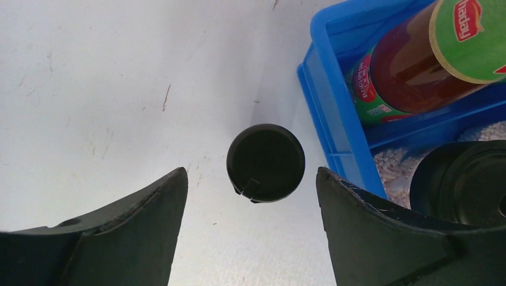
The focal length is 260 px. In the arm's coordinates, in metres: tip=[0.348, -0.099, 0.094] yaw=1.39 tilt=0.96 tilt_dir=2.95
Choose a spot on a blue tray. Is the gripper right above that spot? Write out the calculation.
Blue tray: at (350, 25)
Going straight down, the gripper lands at: (251, 174)
Offset right in the picture ≈ 0.065 m
Offset up in the picture ≈ 0.095 m
Picture right, in the arm's axes = (cos(yaw), sin(yaw)) = (cos(1.39), sin(1.39)) = (0.180, 0.984)
Picture up, in the arm's axes = (-sin(yaw), cos(yaw)) = (-0.984, 0.180)
Move = offset right × picture right + offset up × picture up = 0.065 × (0.180, 0.984) + 0.095 × (-0.984, 0.180) = (-0.082, 0.081) m
Goal = tip + move = (0.348, -0.099) + (-0.082, 0.081) = (0.266, -0.018) m
Length of the move = √((-0.082)² + 0.081²) = 0.115 m
Lined up (within 0.02 m)? 0.115 ≥ 0.02, so no
